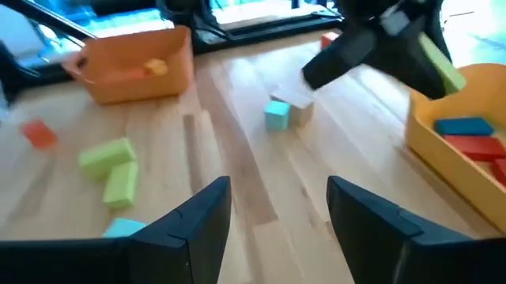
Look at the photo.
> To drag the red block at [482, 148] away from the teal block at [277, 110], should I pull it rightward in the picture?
yes
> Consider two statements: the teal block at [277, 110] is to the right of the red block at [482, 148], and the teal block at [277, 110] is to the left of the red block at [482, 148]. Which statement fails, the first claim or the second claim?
the first claim
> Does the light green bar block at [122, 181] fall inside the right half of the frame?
no
